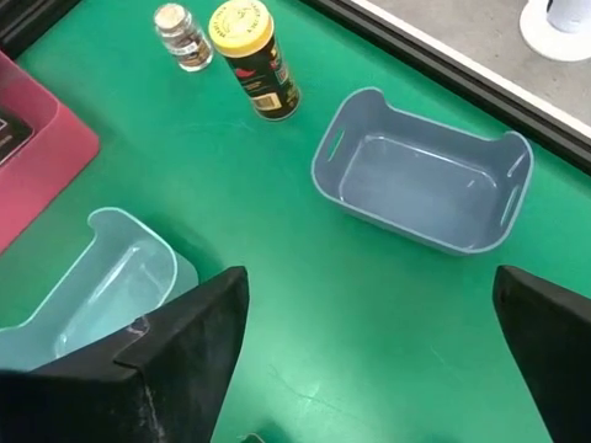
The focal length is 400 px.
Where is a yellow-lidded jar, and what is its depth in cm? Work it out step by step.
Pixel: (241, 20)
Opposite edges: (234, 73), (277, 46)
Span in the image = √((277 - 234)² + (73 - 46)²) = 51 px
Real span ≈ 4.2 cm
Depth = focal length × real span / span in the image = 400 × 4.2 / 51 = 32.9 cm
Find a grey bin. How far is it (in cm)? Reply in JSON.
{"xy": [431, 180], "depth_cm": 35.8}
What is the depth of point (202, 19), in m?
0.46
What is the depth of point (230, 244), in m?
0.37
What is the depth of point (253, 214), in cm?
37.6
